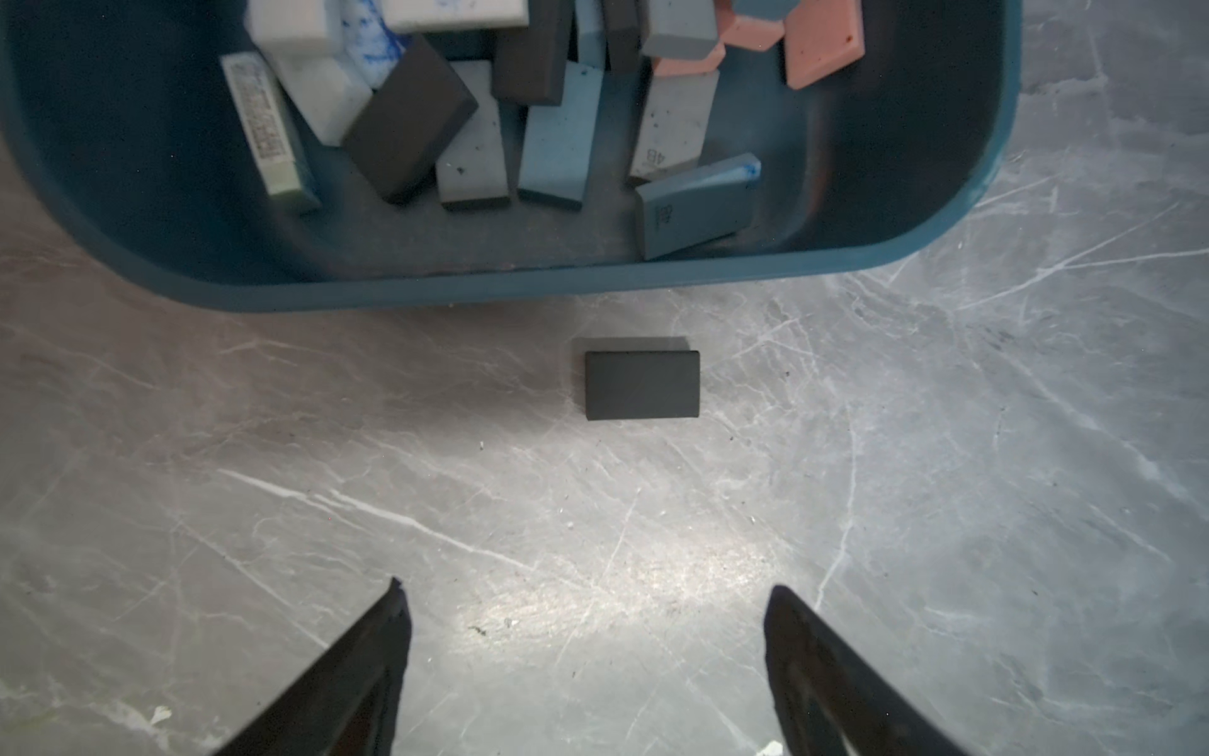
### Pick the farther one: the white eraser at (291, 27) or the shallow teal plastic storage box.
The shallow teal plastic storage box

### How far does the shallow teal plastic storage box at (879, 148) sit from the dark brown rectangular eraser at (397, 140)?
About 16.7 centimeters

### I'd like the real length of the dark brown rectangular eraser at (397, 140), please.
About 4.5 centimeters

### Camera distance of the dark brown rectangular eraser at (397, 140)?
About 14.1 centimeters

